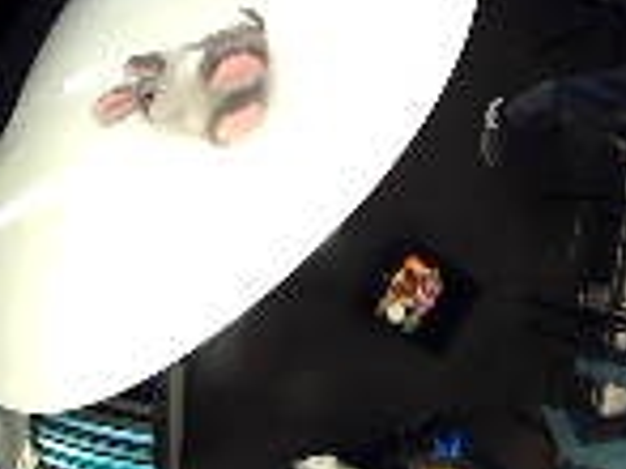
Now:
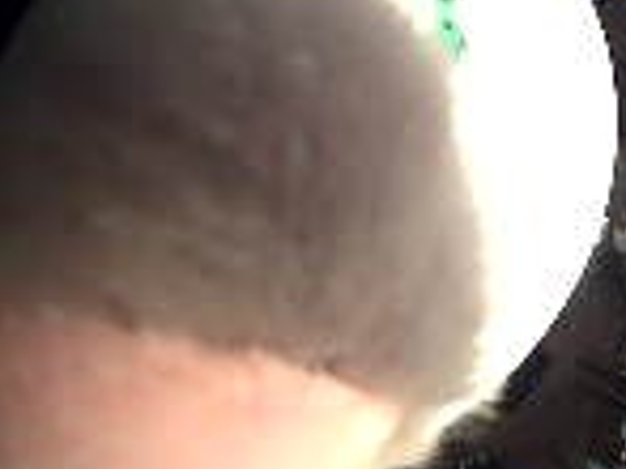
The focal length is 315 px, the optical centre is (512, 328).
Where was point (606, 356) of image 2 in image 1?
[550, 287]
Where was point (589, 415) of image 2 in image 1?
[545, 359]
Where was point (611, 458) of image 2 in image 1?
[571, 402]
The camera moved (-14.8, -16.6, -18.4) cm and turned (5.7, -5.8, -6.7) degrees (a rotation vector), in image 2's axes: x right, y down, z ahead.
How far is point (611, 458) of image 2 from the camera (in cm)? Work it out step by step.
Match in image 1: (571, 402)
Lens distortion: too large to triangulate
Depth ≈ 221.5 cm
